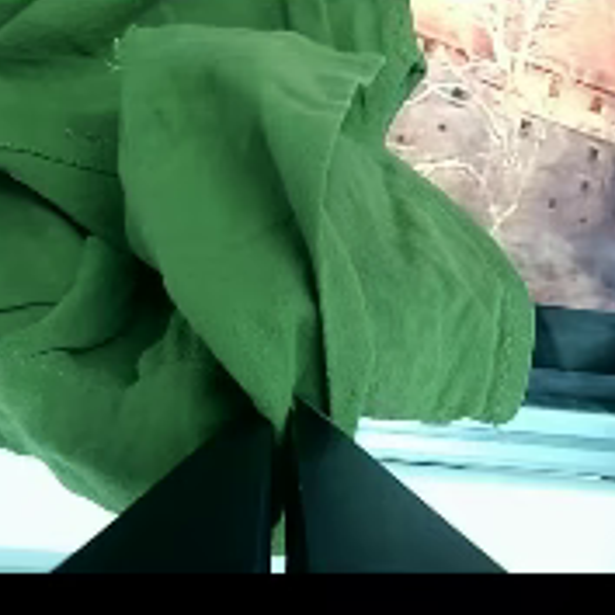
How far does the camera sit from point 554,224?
0.435 metres

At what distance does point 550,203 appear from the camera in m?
0.435

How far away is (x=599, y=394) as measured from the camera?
466 mm

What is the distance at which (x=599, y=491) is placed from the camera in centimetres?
48.0

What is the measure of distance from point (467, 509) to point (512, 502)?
2.7 centimetres

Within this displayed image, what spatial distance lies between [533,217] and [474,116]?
0.063 meters

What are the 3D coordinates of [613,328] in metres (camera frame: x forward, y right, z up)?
(0.456, 0.172, -0.012)

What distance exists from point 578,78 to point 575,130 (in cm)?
2.6

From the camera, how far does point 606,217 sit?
1.435 feet

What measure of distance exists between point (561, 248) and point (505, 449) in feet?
0.396

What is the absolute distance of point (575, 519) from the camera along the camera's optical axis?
1.582 feet

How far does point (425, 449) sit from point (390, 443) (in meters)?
0.021

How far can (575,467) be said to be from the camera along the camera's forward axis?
475 mm

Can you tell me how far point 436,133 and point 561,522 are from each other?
244 millimetres

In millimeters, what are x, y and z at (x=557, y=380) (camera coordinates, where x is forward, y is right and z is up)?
(461, 143, -42)

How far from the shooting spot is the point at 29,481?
1.441ft

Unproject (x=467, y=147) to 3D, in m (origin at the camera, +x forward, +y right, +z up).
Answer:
(0.419, 0.083, 0.083)

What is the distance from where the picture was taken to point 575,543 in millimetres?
485
